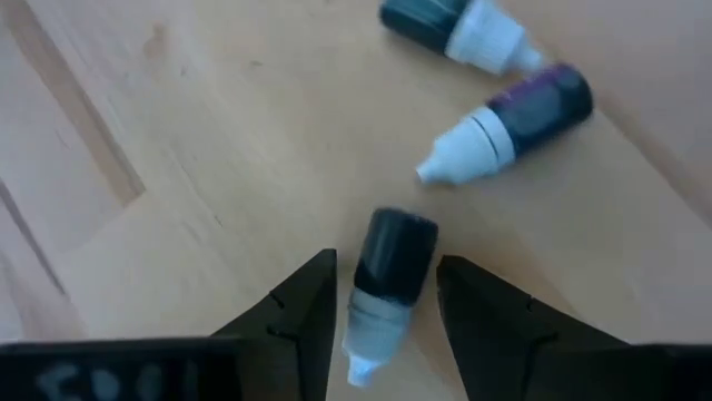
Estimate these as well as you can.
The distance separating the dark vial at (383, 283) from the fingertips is 1.6cm.
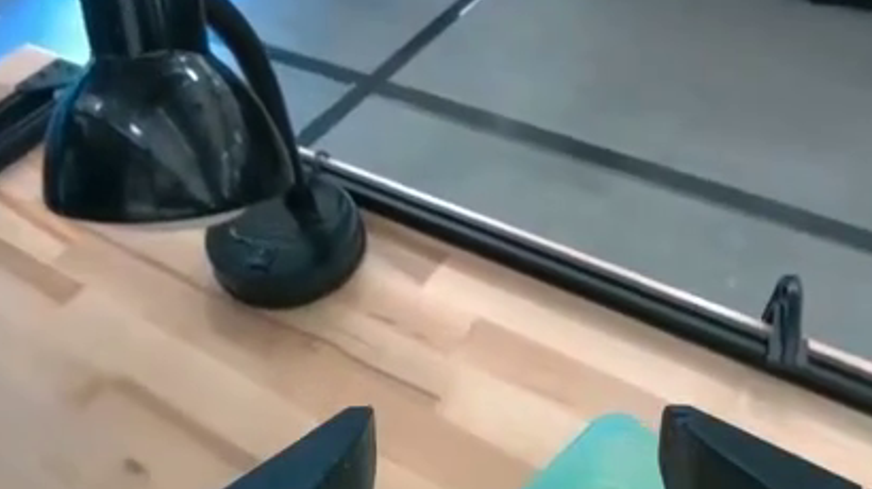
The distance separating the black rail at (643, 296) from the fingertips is 42.6cm.
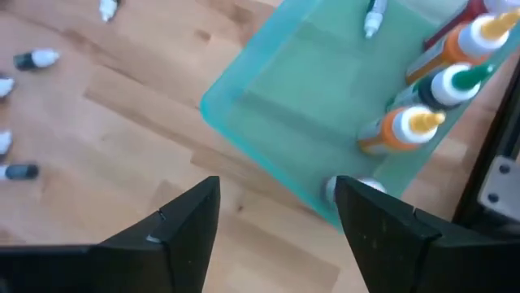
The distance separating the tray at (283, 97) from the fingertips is 20.5cm.
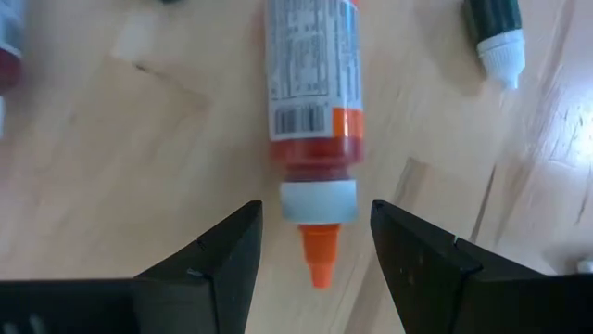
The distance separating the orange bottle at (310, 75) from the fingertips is 4.9cm.
